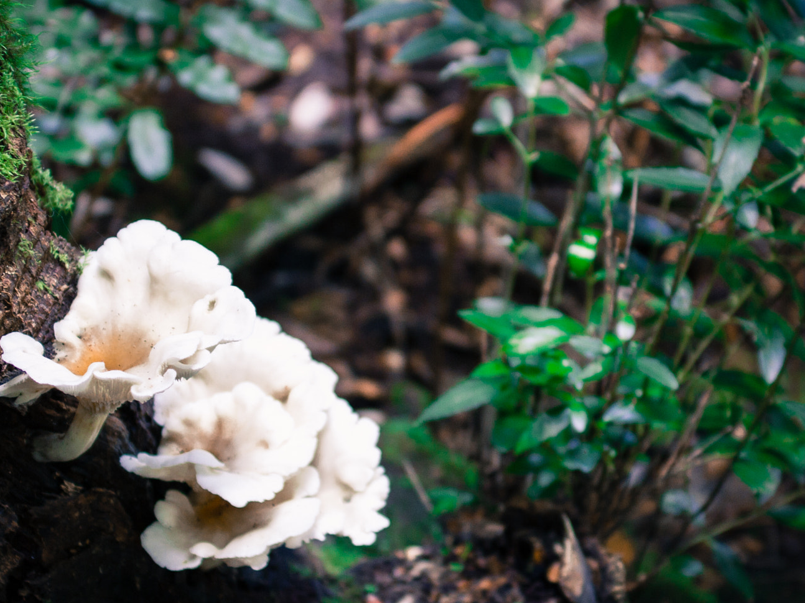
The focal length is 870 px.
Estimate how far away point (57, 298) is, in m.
0.270
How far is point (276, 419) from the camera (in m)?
0.298
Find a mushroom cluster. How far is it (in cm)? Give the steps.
Position in the image: (208, 405)
Opposite edges: (78, 289), (372, 542)
Apparent size = √((372 - 78)² + (542 - 289)²) = 388 px
Physical size ≈ 12.7 cm
Depth = focal length · physical size / apparent size = 870 · 12.7 / 388 = 28.5 cm
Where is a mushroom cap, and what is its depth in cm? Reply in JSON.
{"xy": [132, 321], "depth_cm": 26.7}
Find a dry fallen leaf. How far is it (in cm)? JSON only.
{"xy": [577, 577], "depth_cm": 34.8}
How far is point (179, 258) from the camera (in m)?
0.261
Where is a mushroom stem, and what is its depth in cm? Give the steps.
Position in the image: (74, 434)
Opposite edges: (38, 460), (112, 405)
Apparent size = √((112 - 38)² + (460 - 405)²) = 92 px
Physical size ≈ 2.8 cm
Depth = focal length · physical size / apparent size = 870 · 2.8 / 92 = 26.5 cm
